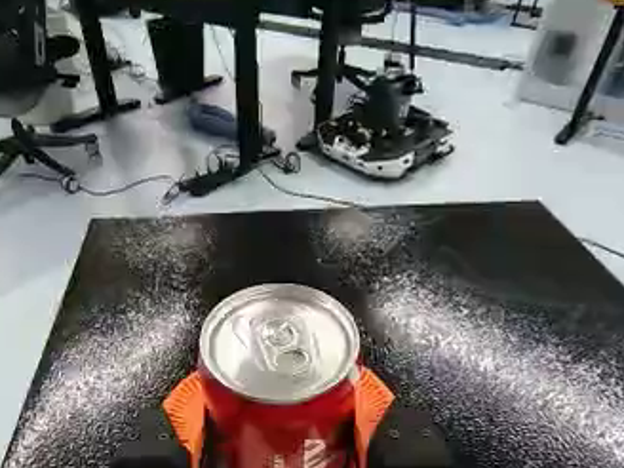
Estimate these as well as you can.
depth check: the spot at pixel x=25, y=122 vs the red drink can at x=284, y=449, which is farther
the spot at pixel x=25, y=122
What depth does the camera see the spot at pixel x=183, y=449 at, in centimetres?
around 12.9 cm
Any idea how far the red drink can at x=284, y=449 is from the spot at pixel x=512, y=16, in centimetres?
around 638.4 cm
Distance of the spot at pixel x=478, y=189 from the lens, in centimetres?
around 229.9 cm
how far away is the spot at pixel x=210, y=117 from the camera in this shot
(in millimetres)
around 2756 mm
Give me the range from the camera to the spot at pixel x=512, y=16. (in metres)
around 5.613 m
